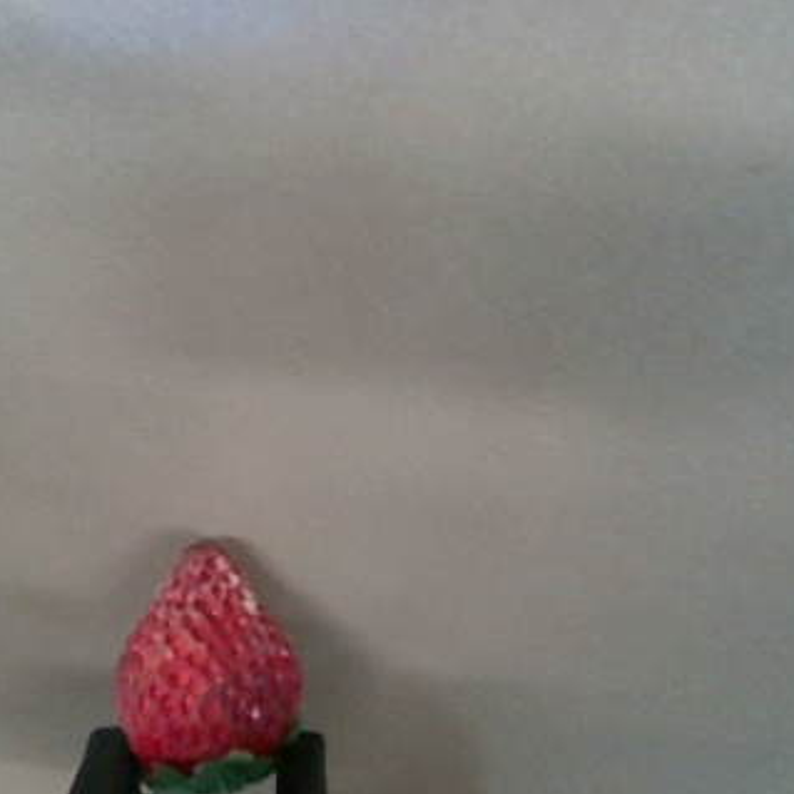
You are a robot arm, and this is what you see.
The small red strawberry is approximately 2.8 centimetres in width.
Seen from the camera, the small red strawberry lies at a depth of 14.5 centimetres.
